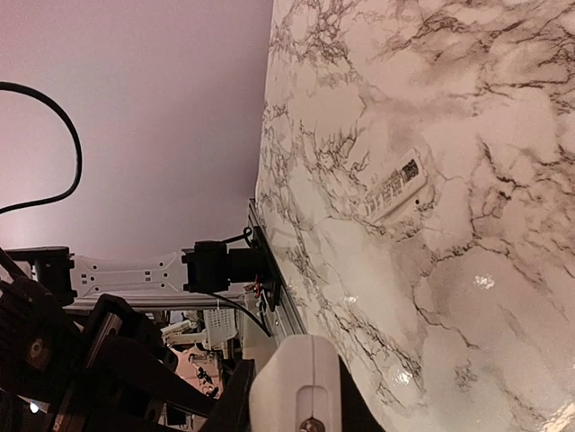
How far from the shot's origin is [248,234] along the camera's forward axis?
63.3 cm

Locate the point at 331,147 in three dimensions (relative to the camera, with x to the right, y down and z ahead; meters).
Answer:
(0.049, -0.063, 0.285)

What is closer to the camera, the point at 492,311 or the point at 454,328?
the point at 492,311

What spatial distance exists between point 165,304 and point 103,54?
640 mm

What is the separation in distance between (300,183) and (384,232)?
184 millimetres

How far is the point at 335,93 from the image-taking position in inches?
10.67

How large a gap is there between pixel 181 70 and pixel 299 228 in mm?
440

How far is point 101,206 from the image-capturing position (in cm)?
64.9

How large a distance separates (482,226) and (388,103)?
0.108 meters

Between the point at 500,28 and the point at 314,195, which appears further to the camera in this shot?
the point at 314,195

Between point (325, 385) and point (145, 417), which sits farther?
point (145, 417)

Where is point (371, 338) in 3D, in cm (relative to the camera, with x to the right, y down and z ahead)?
(6.8, 9.3, 21.2)

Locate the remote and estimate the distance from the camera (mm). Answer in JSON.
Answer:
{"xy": [396, 187], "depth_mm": 184}

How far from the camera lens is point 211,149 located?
0.659 metres

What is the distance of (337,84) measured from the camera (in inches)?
10.47

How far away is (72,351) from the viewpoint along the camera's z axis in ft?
0.366

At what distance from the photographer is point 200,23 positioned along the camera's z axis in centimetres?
54.9

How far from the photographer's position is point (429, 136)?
15.5cm
